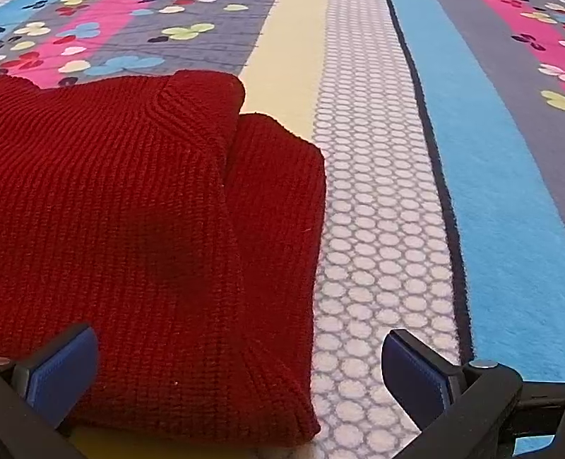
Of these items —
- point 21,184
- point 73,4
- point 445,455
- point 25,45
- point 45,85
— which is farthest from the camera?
point 73,4

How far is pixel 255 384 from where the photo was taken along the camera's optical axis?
0.712 ft

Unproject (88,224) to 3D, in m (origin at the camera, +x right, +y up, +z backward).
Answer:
(-0.093, 0.002, -0.244)

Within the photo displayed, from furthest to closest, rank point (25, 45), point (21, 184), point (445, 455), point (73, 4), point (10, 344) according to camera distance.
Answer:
point (73, 4)
point (25, 45)
point (21, 184)
point (10, 344)
point (445, 455)

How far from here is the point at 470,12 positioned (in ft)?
2.88

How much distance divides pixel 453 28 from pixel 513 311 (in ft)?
2.00

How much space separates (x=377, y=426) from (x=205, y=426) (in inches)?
3.74

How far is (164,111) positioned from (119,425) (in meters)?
0.19

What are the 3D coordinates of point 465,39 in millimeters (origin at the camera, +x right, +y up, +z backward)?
(284, 284, -737)

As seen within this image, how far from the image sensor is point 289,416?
21.8cm

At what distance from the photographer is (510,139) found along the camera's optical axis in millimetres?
495

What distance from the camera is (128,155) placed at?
0.27m

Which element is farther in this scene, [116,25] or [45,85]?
[116,25]

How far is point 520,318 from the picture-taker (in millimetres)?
315

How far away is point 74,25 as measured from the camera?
0.74 meters

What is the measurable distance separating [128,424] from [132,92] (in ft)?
0.77

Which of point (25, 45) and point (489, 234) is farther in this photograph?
point (25, 45)

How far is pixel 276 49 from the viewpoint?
2.146 ft

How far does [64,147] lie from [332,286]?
0.18 m

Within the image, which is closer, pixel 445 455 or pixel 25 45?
pixel 445 455

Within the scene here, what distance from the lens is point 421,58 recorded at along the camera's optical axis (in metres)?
0.65

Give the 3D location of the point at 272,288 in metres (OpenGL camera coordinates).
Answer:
(-0.005, -0.034, -0.302)

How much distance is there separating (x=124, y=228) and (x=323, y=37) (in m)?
0.55
